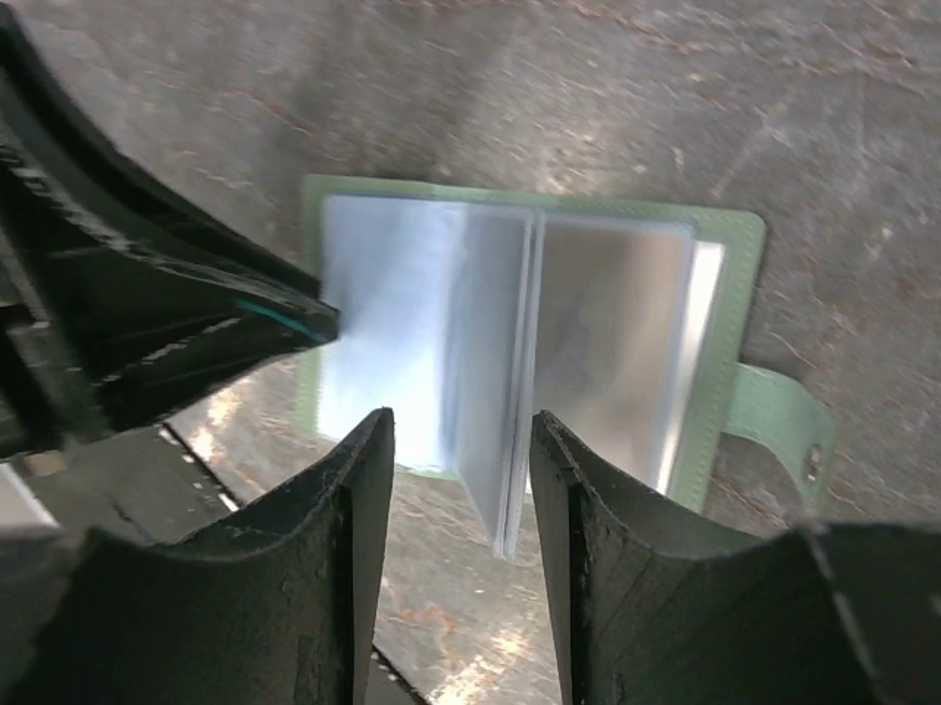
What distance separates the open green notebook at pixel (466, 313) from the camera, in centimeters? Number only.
19.2

